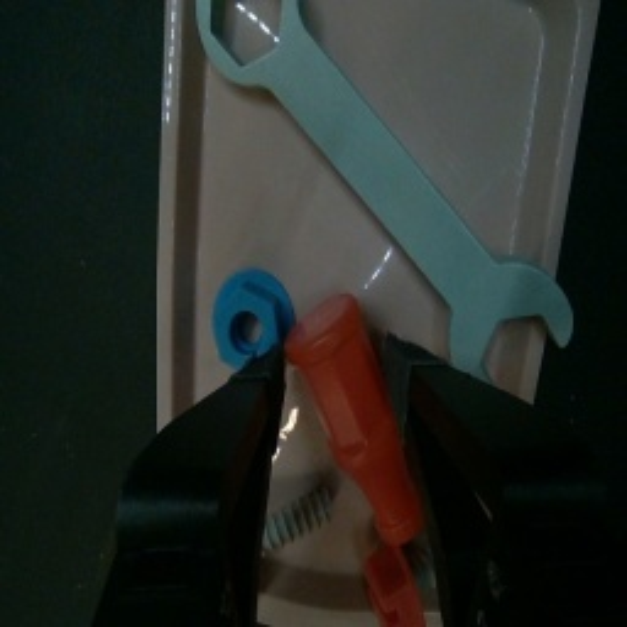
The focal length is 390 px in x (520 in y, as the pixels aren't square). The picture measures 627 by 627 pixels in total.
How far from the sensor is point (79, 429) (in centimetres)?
14.2

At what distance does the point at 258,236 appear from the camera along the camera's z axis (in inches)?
4.71

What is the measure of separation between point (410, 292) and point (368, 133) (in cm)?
3.8

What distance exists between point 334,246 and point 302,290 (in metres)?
0.014

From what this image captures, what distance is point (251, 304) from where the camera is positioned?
0.384ft

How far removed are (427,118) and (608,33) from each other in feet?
0.175

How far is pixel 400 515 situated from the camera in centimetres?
11.7

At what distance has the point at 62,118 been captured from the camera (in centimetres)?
12.4

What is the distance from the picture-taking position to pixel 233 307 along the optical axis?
11.8 cm

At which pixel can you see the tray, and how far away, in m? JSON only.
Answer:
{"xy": [221, 148], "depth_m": 0.116}

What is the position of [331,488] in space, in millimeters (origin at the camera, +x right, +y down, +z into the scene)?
(6, 47, 135)

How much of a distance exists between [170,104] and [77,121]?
0.131 feet

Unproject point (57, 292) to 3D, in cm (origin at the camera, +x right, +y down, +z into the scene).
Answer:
(-9.0, -0.5, 13.3)

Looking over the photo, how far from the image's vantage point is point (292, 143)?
11.4 cm

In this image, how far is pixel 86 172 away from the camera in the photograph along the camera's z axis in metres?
0.126

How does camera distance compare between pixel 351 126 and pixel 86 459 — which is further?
pixel 86 459
